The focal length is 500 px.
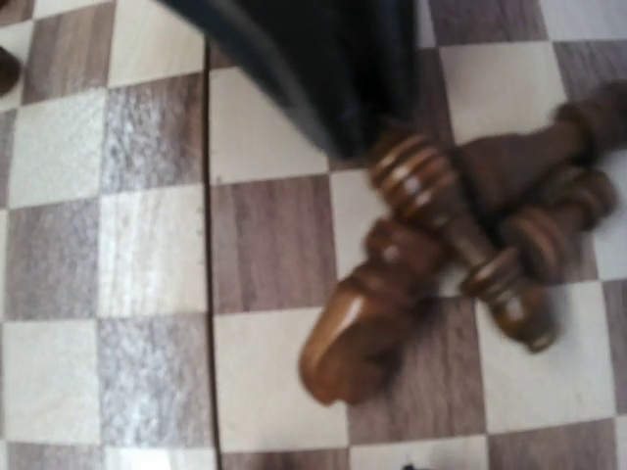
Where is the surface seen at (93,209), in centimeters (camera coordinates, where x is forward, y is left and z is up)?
(12.0, 5.4, 0.7)

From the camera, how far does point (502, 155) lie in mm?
93

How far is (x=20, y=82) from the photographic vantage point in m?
0.133

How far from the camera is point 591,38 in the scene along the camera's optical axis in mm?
115

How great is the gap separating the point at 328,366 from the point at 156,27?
0.101 m

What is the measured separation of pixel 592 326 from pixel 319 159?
73 millimetres

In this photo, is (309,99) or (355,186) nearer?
(309,99)

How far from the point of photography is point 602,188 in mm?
98

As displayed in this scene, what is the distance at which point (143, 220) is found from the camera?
0.118 meters

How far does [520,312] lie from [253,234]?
0.197 ft

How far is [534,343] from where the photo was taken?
0.088 m

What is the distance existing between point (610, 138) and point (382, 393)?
75 mm

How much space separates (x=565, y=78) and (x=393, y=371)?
83mm

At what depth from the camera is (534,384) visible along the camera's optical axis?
0.100 m

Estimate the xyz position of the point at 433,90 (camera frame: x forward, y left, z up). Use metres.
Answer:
(0.116, -0.030, 0.035)

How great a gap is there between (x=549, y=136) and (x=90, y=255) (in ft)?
0.359

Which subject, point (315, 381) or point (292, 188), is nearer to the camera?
point (315, 381)

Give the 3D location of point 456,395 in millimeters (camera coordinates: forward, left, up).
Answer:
(102, -32, -34)

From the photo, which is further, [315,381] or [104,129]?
[104,129]

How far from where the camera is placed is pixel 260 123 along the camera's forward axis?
0.119 metres

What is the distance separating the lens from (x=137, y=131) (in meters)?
0.123
